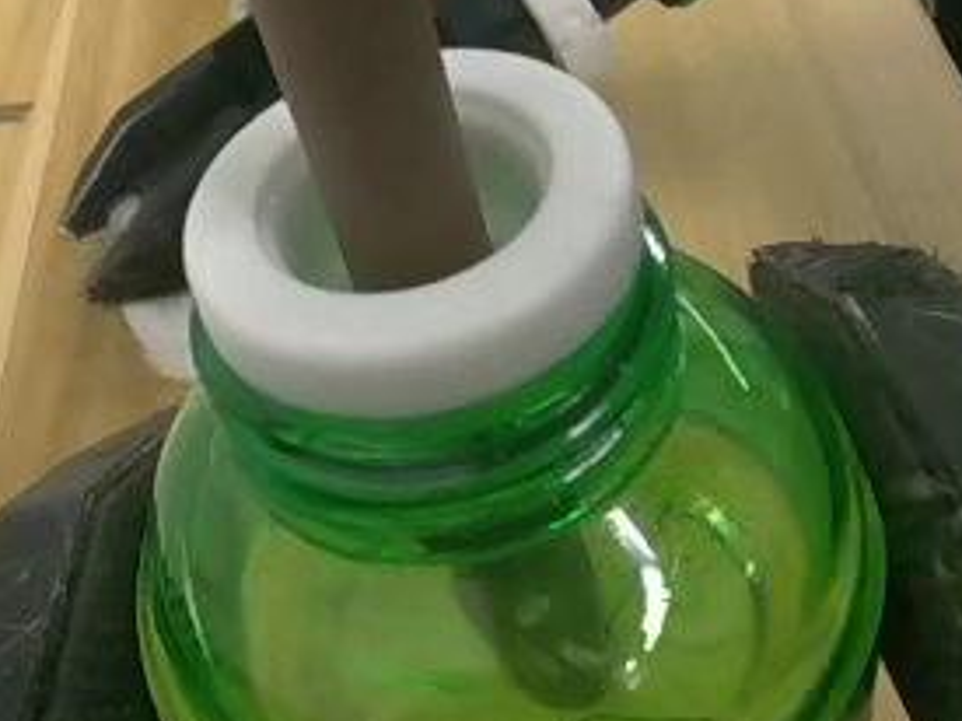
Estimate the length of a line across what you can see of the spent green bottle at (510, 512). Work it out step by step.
Real size ≈ 4.0 cm
Opposite edges: (155, 512), (872, 512)
Size in pixels = 872 − 155 = 717 px
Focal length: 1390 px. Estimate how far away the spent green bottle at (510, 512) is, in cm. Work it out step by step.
Depth = focal length × real size / size in pixels = 1390 × 4.0 / 717 = 7.8 cm
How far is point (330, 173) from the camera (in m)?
0.068
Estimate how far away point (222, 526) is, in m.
0.075
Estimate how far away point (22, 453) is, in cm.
29.9
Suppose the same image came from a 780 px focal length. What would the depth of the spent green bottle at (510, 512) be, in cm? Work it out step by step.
Depth = focal length × real size / size in pixels = 780 × 4.0 / 717 = 4.4 cm
